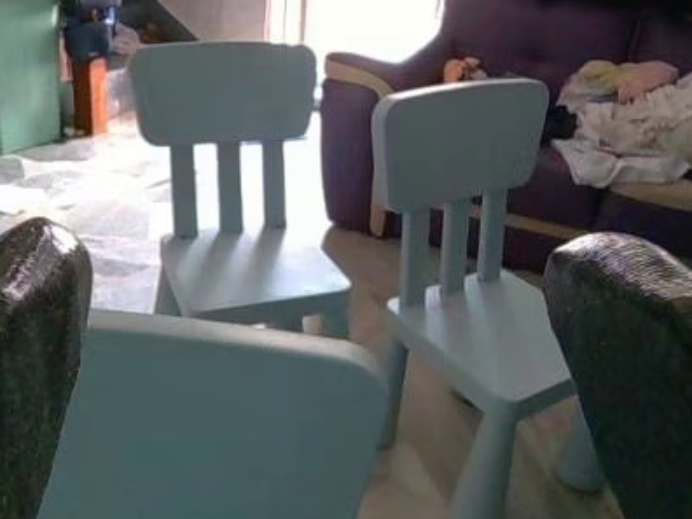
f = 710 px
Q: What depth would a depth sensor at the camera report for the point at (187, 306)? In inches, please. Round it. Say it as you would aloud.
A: forty-four inches
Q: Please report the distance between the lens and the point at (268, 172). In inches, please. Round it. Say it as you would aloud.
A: fifty-two inches
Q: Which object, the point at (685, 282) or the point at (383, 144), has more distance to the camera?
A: the point at (383, 144)
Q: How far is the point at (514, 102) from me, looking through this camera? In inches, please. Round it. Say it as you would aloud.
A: forty-six inches
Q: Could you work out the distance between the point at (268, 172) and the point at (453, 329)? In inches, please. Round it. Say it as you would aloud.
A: eighteen inches
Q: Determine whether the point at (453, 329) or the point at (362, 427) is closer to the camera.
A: the point at (362, 427)
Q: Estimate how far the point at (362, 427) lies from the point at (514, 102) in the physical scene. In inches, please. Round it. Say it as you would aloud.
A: thirty-two inches
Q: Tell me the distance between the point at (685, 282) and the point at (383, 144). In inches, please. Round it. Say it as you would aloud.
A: thirty-eight inches
